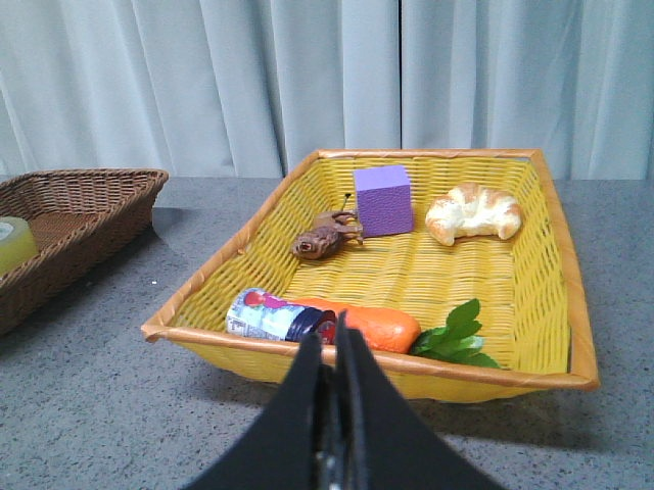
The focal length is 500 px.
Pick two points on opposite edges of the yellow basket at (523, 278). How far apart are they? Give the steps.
True size ≈ 29.6 cm
Edges: (192, 276), (579, 276)
Apparent size = 579 - 192 = 387 px
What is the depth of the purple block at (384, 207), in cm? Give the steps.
True size ≈ 7.9 cm
Edges: (380, 166), (387, 233)
Apparent size = √((387 - 380)² + (233 - 166)²) = 67 px
Depth = focal length × true size / apparent size = 500 × 7.9 / 67 = 59.0 cm
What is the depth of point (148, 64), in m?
0.79
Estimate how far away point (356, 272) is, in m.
0.52
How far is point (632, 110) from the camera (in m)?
0.66
